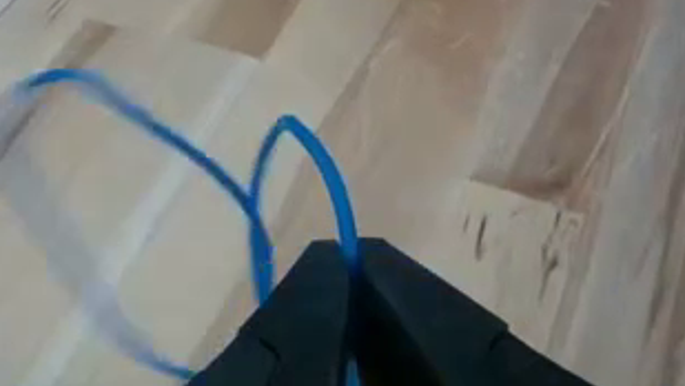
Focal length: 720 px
how far the spot at (x=342, y=67) from the spot at (x=304, y=309)
Use metres.
Answer: 0.211 meters
Depth estimate for the spot at (x=304, y=309), please. Use metres.
Answer: 0.080 meters
Depth comparison between the spot at (x=528, y=338) and the spot at (x=315, y=127): which is farther?
Answer: The spot at (x=315, y=127)
The spot at (x=493, y=218) or the spot at (x=267, y=305), which one's closer?
Answer: The spot at (x=267, y=305)
If you stretched a string from the spot at (x=528, y=338) straight to the spot at (x=493, y=218), how long would it be (metres)?
Answer: 0.041 meters
What's the as-the-crow-flies distance from the spot at (x=267, y=305) to the spot at (x=315, y=127) (metres)?
Answer: 0.189 meters
Need depth of the spot at (x=342, y=67) from the camera. Use metres.
Answer: 0.281 meters
